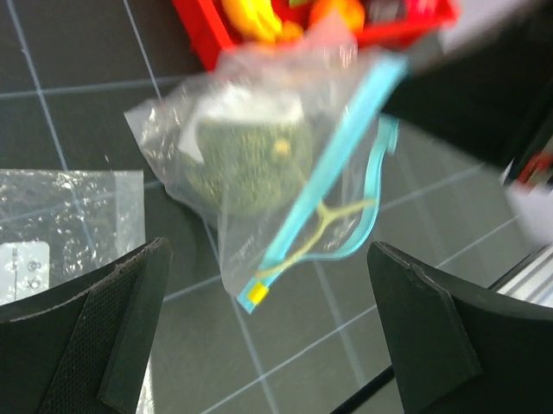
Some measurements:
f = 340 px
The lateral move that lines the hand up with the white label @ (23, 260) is 20.0cm to the left.
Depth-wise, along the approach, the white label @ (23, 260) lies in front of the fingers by 6.0cm.
